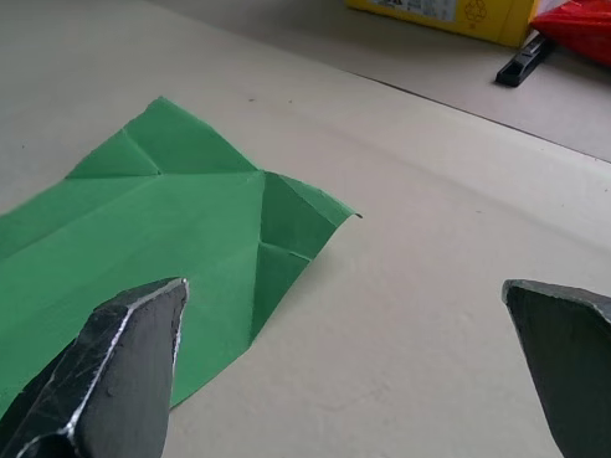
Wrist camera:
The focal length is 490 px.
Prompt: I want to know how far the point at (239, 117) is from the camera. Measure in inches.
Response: 10.6 in

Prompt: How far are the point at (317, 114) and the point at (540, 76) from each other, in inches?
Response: 5.1 in

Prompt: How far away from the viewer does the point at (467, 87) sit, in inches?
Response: 10.7 in

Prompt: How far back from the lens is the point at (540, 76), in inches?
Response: 10.8 in

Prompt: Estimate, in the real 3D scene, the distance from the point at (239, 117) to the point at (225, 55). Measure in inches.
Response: 3.1 in

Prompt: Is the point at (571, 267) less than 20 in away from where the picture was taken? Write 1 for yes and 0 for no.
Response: 1

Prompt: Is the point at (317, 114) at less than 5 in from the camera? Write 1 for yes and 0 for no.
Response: 0

